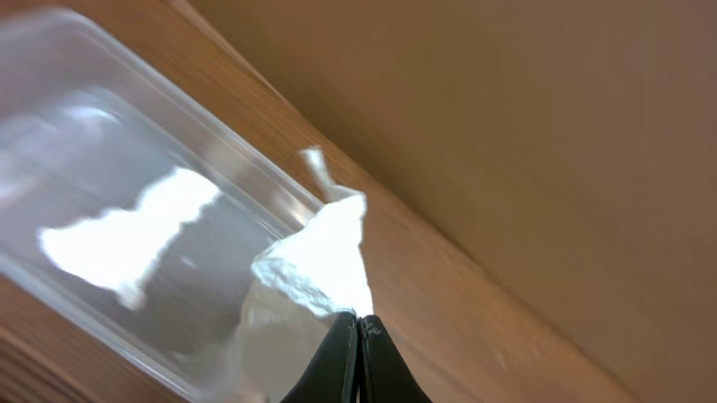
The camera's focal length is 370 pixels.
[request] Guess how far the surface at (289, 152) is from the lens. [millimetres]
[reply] It's about 483 millimetres away.
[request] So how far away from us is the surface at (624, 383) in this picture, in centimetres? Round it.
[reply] The surface at (624, 383) sits about 55 centimetres away.
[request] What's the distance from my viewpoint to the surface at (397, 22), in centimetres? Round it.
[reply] About 35 centimetres.
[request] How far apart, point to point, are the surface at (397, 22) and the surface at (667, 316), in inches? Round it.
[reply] Roughly 18 inches.
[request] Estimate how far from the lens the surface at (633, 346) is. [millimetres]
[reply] Roughly 483 millimetres.
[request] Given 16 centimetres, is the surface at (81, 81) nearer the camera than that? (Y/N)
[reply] N
